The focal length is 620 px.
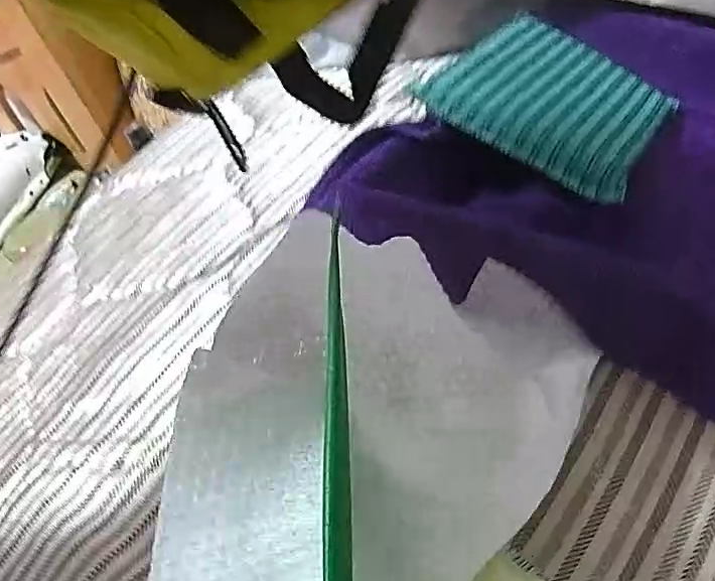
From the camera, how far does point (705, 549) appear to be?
0.139 meters

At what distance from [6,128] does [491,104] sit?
1.253m

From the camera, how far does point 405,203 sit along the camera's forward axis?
21.7 cm

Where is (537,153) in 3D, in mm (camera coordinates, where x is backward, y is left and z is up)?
(-226, -67, 54)

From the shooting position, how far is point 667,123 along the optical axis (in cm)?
26.8

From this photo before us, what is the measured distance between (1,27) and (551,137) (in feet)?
2.957

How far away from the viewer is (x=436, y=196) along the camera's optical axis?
0.251 metres

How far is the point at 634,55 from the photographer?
0.977 feet

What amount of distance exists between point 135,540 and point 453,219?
0.155 meters

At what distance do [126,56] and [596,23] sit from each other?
268 mm

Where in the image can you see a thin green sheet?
[338, 474]

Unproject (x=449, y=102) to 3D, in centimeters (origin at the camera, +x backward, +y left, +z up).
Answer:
(-23.8, -3.6, 7.6)

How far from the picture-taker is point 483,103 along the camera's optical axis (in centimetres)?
23.9

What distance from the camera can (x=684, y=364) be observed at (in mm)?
166

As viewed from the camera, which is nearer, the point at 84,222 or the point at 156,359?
the point at 156,359

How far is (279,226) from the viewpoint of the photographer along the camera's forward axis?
0.298 m

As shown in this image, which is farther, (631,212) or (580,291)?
(631,212)

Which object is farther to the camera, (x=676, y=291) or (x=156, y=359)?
(x=156, y=359)
